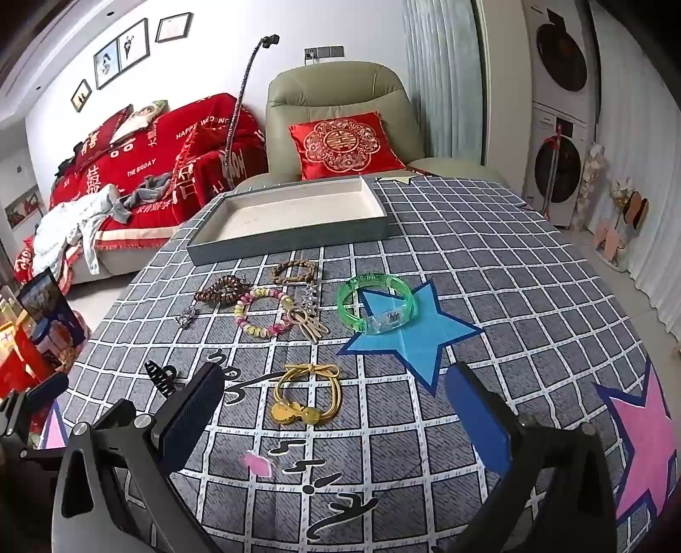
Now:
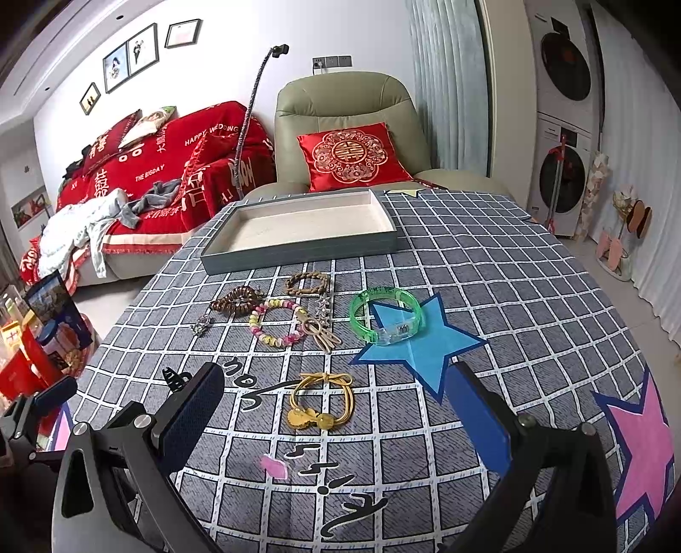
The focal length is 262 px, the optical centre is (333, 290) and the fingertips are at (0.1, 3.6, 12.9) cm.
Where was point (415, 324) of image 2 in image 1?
[406, 311]
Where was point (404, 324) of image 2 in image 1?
[395, 312]
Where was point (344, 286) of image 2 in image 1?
[333, 274]
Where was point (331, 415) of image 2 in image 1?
[317, 409]
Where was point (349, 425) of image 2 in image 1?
[336, 420]
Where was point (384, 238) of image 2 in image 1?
[374, 224]
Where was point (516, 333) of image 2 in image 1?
[513, 321]
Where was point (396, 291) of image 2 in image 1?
[387, 277]
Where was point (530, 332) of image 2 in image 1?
[528, 320]
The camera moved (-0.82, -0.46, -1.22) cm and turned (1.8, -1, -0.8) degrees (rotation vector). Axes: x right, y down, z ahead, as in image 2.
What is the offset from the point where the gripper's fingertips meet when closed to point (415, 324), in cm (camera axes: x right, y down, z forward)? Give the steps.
Match in image 1: (406, 311)
Lens distortion: small
With the camera's turn undone = (406, 311) rotated by (-1.8, 1, 0.8) degrees = (411, 320)
Disparity in x = 411 - 415 = -4 px, too small to triangulate
Estimated depth ≈ 24.4 cm
Right of the camera ≈ 7.9 cm
Down from the camera ≈ 3.3 cm
Offset = (right, down, depth) - fingertips = (7.9, 3.3, 24.4) - (0.1, 3.6, 12.9) = (7.8, -0.3, 11.5) cm
Between the fingers? no
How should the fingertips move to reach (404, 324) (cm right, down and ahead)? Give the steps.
Match in image 1: (395, 312)
Lens distortion: small
With the camera's turn undone = (395, 312) rotated by (-1.8, 1, 0.8) degrees = (400, 321)
Disparity in x = 400 - 404 = -4 px, too small to triangulate
Estimated depth ≈ 23.9 cm
Right of the camera ≈ 6.7 cm
Down from the camera ≈ 3.2 cm
Offset = (right, down, depth) - fingertips = (6.7, 3.2, 23.9) - (0.1, 3.6, 12.9) = (6.6, -0.4, 11.0) cm
Between the fingers? no
